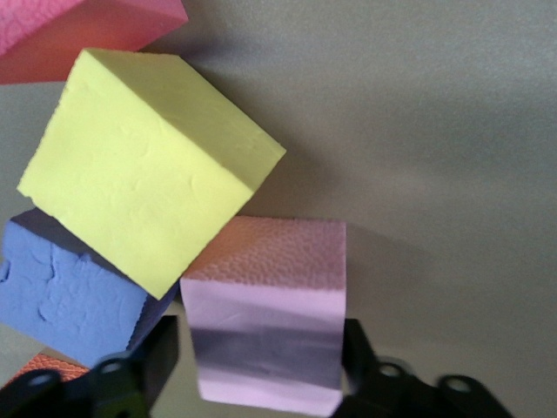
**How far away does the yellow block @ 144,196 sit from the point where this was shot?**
10.8 cm.

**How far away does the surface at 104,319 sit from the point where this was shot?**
13.8 cm.

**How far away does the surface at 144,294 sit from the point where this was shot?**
12.9 cm.

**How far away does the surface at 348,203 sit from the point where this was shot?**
16.1 cm.

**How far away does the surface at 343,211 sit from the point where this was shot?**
16.3 cm.

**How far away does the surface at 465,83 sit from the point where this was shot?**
13.3 cm.

